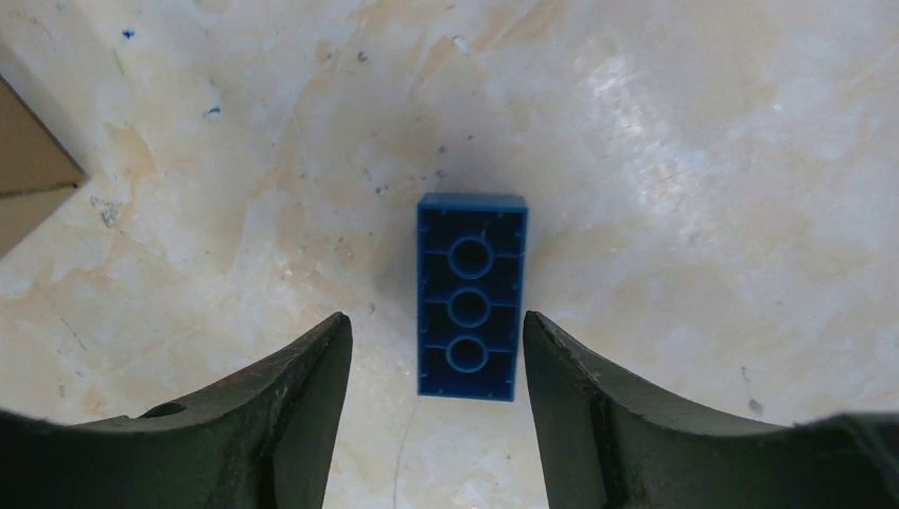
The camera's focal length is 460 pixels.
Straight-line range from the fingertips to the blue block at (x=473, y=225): 3.5 centimetres.
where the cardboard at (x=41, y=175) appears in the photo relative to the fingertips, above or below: Above.
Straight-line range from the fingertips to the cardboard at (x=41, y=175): 13.6 centimetres.
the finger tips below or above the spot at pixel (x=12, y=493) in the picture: Above.
